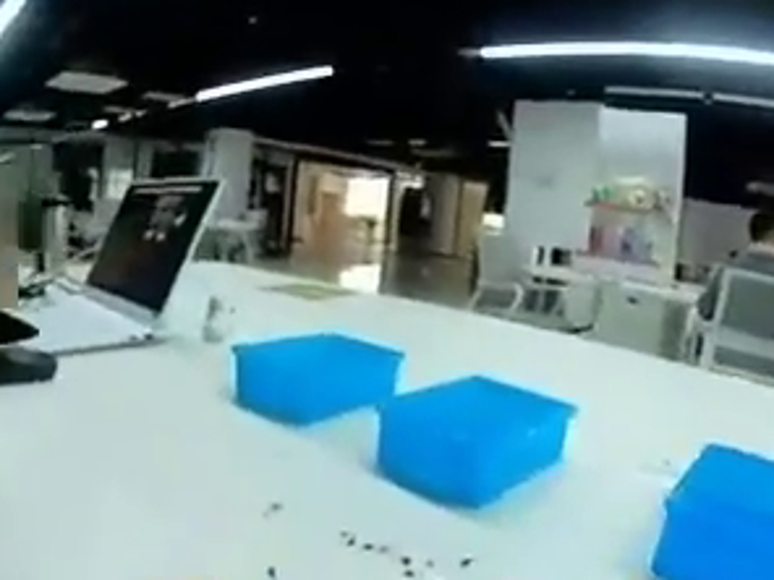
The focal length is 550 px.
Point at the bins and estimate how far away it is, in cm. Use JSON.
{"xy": [317, 377], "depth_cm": 52.7}
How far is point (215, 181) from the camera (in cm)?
78.4
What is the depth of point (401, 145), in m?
4.75
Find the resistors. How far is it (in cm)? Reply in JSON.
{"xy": [367, 547], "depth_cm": 33.1}
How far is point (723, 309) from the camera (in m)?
2.17
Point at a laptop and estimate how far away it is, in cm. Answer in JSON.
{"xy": [152, 252], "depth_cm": 83.9}
